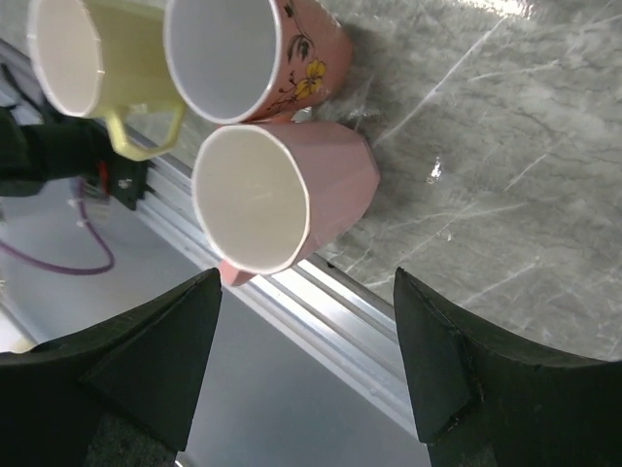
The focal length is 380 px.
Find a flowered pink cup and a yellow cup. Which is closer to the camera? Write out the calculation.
Flowered pink cup: at (244, 53), depth ≈ 24.2 cm
Yellow cup: at (79, 58), depth ≈ 27.8 cm
Comparison: 24.2 < 27.8
Closer to the camera: flowered pink cup
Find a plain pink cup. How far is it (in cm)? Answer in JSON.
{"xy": [283, 190], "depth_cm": 23.1}
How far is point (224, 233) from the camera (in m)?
0.228
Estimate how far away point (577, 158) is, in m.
0.214
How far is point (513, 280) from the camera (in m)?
0.251
